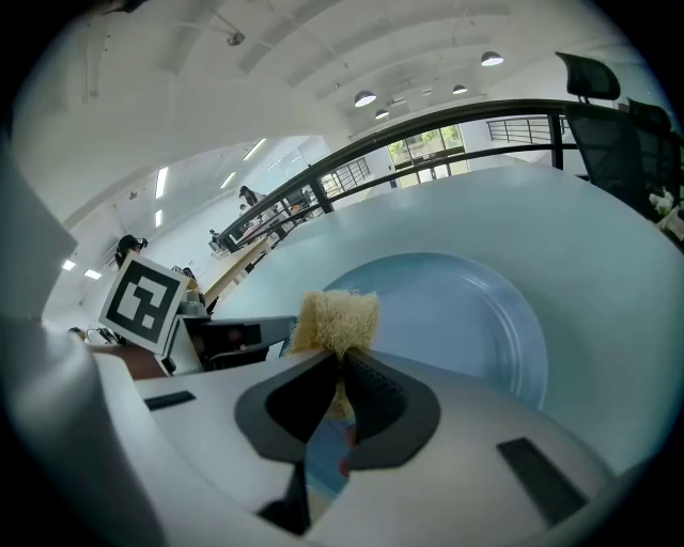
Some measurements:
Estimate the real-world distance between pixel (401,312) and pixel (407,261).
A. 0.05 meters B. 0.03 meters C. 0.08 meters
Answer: C
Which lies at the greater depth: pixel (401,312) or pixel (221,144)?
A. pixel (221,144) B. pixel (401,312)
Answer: A
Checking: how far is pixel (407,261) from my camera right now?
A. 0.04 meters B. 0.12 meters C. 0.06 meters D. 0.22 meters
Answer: D
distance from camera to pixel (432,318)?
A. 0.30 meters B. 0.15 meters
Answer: B
